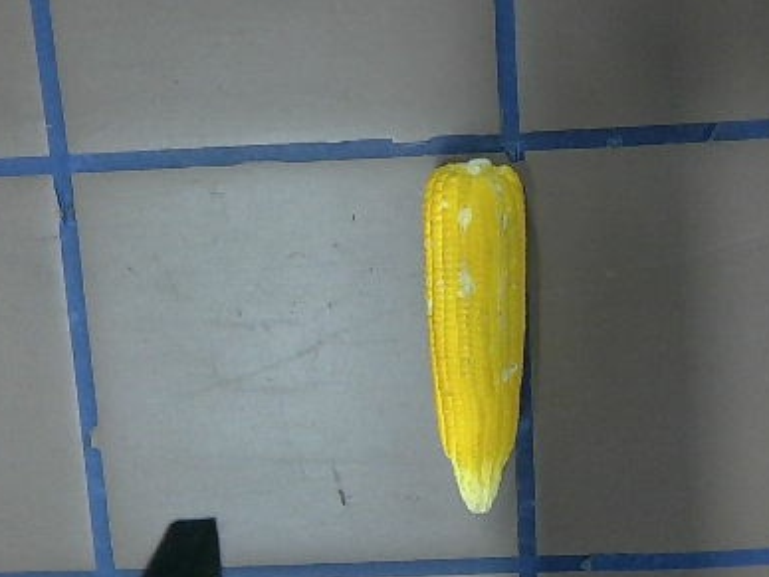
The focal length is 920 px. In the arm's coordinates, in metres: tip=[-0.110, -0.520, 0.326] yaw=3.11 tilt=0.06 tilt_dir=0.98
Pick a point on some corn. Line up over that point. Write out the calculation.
Corn: at (476, 213)
Spot straight below the gripper: (466, 238)
Gap right in the image ~ 0.006 m
Gap up in the image ~ 0.012 m
Image right, in the arm's axes = (cos(yaw), sin(yaw)) = (cos(3.11), sin(3.11)) = (-1.000, 0.032)
Image up, in the arm's axes = (-sin(yaw), cos(yaw)) = (-0.032, -1.000)
Move = gap right * image right + gap up * image up = 0.006 * (-1.000, 0.032) + 0.012 * (-0.032, -1.000) = (-0.006, -0.012) m
Goal = tip + move = (-0.110, -0.520) + (-0.006, -0.012) = (-0.116, -0.532) m
Distance to move = sqrt((-0.006)**2 + (-0.012)**2) = 0.013 m
Lined up before the move (within 0.02 m)? 0.013 < 0.02, so yes
